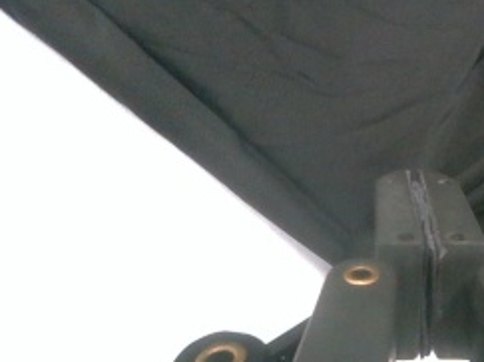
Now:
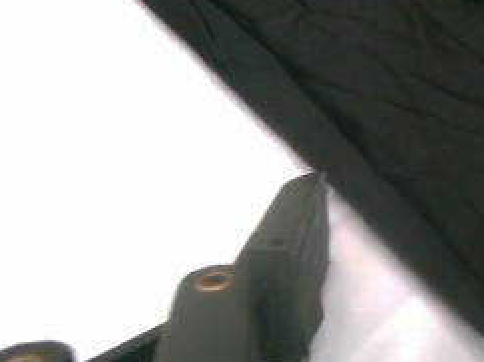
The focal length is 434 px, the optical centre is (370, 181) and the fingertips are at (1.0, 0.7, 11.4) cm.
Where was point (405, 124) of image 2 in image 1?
[273, 88]
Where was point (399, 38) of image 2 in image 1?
out of view
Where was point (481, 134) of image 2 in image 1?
[362, 96]
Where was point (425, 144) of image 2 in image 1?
[300, 110]
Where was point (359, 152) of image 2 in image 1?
[223, 120]
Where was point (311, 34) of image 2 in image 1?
out of view
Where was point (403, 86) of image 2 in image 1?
[268, 46]
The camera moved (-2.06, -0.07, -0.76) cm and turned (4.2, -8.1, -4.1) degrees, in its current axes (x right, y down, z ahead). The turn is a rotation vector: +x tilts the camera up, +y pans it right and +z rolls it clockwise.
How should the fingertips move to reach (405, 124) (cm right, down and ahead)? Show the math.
In image 1: (273, 88)
Lens distortion: small
Corrected for the turn = (273, 88) rotated by (-4.2, 8.1, 4.1) degrees = (342, 118)
Disparity in x = 342 − 405 = -63 px
Pixels from centre = 342 − 370 = -28 px
Depth = (focal length × move right − pixels from centre × move ahead) ÷ disparity = (434 × (-2.06) − (-28) × (-0.76)) ÷ (-63) = (-894.04 − 21.28) ÷ (-63) = -915.32 ÷ (-63) = 14.5 cm
Right of the camera = (x − centre x) × depth ÷ focal length = (405 − 370) × 14.5 ÷ 434 = 1.2 cm
Down from the camera = (y − centre y) × depth ÷ focal length = (124 − 181) × 14.5 ÷ 434 = -1.9 cm
From the fingertips = (right, down, depth) − fingertips = (1.2, -1.9, 14.5) − (1.0, 0.7, 11.4) = (0.2, -2.6, 3.1) cm
Between the fingers? no
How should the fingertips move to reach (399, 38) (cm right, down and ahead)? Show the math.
In image 1: out of view, so can't triangulate
Estimated depth ≈ 17.4 cm
Right of the camera = (x − centre x) × depth ÷ focal length = (399 − 370) × 17.4 ÷ 434 = 1.2 cm
Down from the camera = (y − centre y) × depth ÷ focal length = (38 − 181) × 17.4 ÷ 434 = -5.7 cm
From the fingertips = (right, down, depth) − fingertips = (1.2, -5.7, 17.4) − (1.0, 0.7, 11.4) = (0.2, -6.4, 6.0) cm
Between the fingers? no
